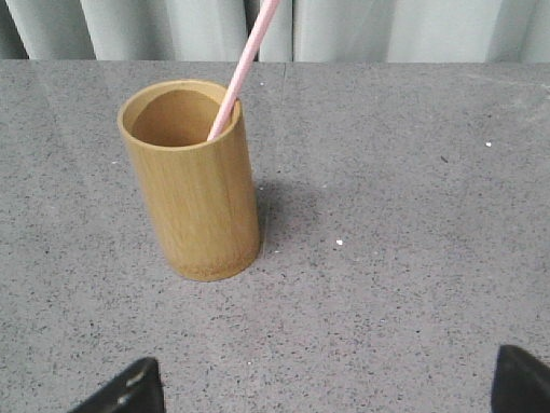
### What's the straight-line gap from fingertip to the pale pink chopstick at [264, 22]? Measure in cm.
26.8 cm

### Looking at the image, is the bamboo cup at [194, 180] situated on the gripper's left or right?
left

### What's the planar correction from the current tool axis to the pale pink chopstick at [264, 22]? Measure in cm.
left 4.1 cm, up 8.4 cm

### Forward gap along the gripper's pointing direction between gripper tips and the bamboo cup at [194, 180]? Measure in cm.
22.7 cm

